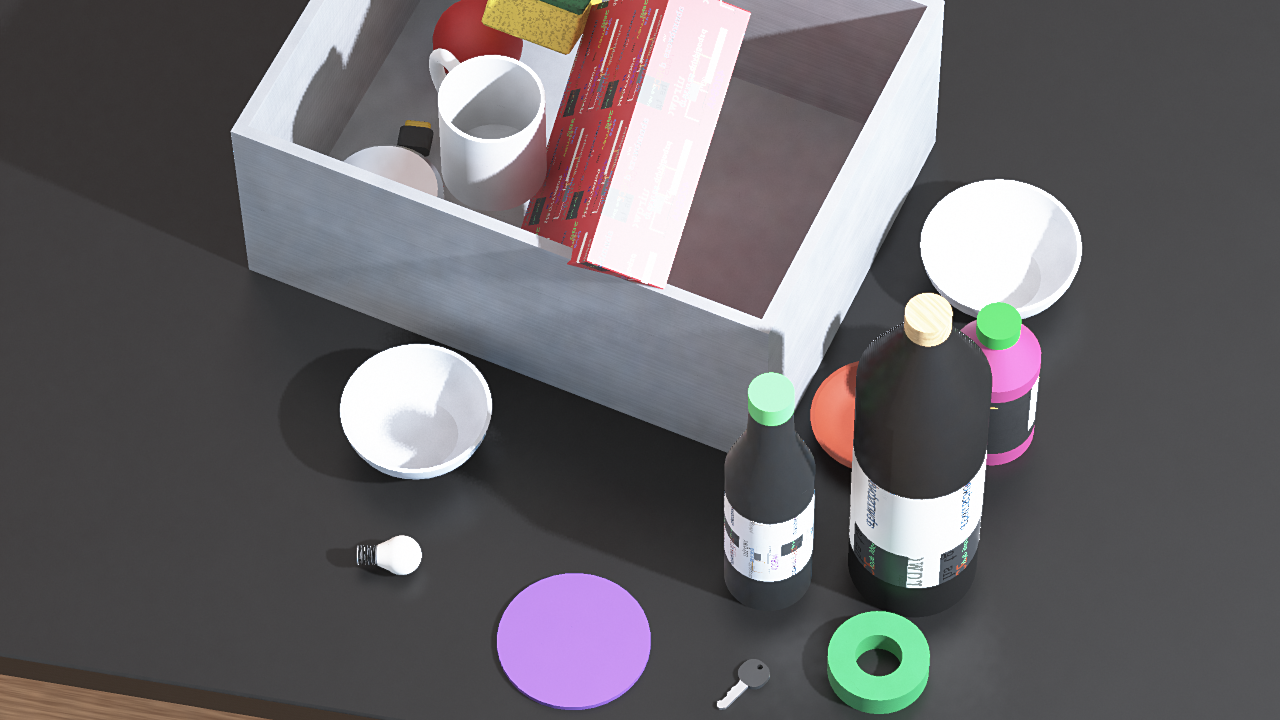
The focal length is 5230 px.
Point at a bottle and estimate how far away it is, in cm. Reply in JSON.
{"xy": [769, 502], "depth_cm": 342.9}
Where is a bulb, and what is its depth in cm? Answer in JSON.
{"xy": [392, 555], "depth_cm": 354.7}
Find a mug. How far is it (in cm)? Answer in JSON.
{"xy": [490, 129], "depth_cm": 363.1}
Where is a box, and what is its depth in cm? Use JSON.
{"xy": [635, 132], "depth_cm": 348.1}
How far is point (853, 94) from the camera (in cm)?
373.5
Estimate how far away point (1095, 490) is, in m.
3.596
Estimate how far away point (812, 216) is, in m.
3.717
